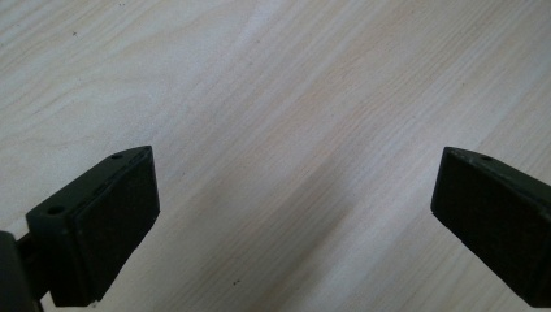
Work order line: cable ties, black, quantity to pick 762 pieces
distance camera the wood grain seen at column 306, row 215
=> 0.130 m
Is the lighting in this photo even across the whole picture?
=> No, it is uneven, with a darker shadowed area towards the lower middle.
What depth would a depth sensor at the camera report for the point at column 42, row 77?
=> 0.125 m
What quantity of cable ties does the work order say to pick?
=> The work order says to pick 762 pieces.
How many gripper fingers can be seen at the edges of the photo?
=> There are two gripper fingers in view.
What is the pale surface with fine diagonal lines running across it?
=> A light wood-grain surface
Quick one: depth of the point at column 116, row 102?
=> 0.127 m
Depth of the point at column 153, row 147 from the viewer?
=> 0.126 m
